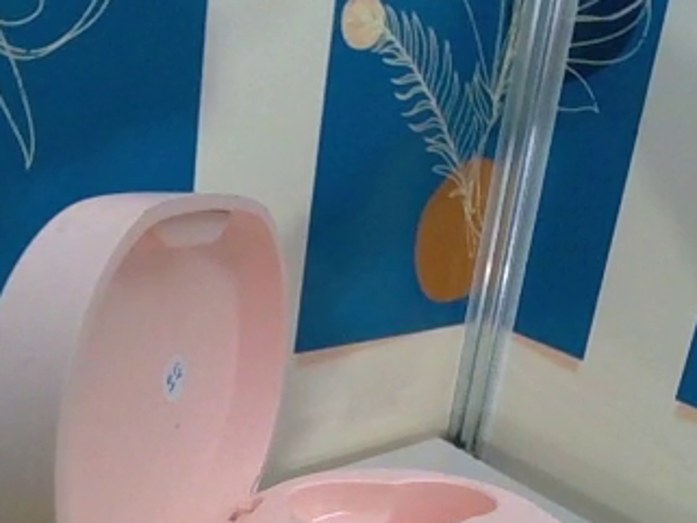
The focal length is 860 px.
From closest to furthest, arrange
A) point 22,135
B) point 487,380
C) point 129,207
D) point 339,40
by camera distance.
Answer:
point 129,207 → point 22,135 → point 339,40 → point 487,380

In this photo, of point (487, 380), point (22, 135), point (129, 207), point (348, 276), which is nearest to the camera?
point (129, 207)

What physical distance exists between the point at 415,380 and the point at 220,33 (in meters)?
0.451

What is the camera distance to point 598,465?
90.5cm

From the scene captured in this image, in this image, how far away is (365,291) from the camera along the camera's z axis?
33.99 inches

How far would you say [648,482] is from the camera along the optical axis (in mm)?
861

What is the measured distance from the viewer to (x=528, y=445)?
38.36 inches

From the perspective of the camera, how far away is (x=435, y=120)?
2.838 ft

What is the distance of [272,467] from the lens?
83.9 centimetres

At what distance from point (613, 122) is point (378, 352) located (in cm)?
33.6

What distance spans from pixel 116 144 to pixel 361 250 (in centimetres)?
28.1

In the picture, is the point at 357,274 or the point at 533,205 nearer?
the point at 357,274

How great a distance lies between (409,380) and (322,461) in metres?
0.137

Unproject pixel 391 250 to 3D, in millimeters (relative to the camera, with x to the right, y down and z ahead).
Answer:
(44, -10, 874)

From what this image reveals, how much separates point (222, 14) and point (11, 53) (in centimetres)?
16.7

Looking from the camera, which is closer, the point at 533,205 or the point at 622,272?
the point at 622,272

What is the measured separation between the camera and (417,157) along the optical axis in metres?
0.863

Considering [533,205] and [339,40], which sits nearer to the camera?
[339,40]

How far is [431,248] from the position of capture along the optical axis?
913 millimetres

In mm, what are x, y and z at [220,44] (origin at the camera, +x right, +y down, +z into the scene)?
(-99, -167, 682)

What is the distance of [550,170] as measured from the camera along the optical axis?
0.935 meters

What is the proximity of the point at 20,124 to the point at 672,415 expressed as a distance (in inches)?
25.58

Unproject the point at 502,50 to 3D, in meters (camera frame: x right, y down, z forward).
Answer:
(0.160, -0.216, 0.905)
